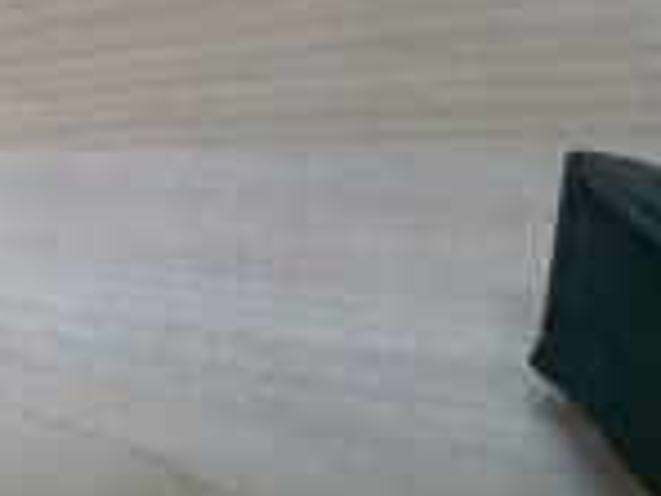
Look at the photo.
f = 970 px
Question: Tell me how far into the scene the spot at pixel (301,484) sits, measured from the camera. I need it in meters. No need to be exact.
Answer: 0.12 m

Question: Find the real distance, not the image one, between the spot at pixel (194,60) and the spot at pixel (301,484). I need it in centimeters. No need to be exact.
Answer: 7 cm

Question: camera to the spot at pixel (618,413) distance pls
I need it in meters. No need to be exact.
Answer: 0.09 m

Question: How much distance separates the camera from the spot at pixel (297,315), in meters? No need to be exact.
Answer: 0.12 m

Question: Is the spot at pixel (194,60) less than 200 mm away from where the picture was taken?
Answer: yes

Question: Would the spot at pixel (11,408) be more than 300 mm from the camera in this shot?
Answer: no

